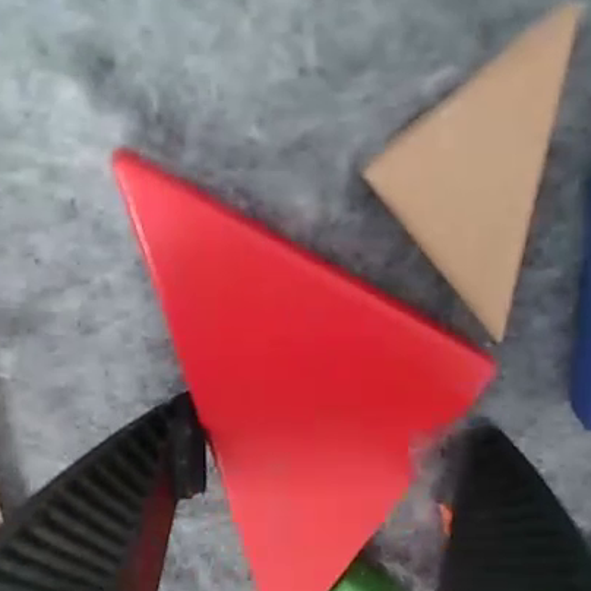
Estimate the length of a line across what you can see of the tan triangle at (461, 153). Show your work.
Physical span ≈ 2.1 cm
Edges: (396, 137), (542, 173)
Span in pixels = sqrt((542 - 396)^2 + (173 - 137)^2) = 150 px
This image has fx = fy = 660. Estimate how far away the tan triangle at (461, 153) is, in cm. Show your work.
Depth = focal length * physical span / span in pixels = 660 * 2.1 / 150 = 9.2 cm
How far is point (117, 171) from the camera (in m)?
0.097
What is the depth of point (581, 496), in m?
0.122
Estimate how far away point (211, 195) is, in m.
0.102
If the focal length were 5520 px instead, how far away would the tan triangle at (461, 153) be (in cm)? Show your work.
Depth = focal length * physical span / span in pixels = 5520 * 2.1 / 150 = 77.3 cm
